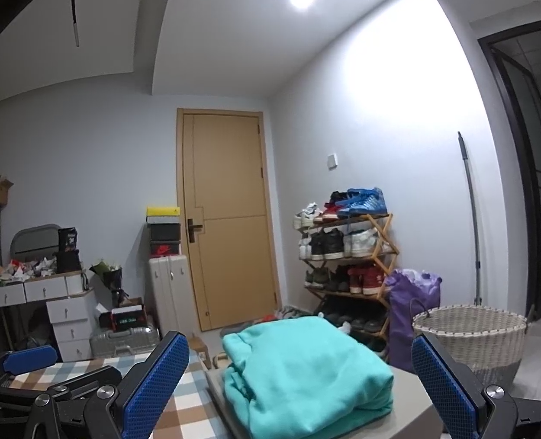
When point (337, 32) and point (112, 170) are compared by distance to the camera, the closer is point (337, 32).
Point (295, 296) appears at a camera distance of 2.27 m.
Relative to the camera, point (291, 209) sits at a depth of 2.26 m.
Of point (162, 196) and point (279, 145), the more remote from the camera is point (279, 145).
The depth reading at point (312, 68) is 1.91 m.
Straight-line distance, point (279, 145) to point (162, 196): 1.14 m.
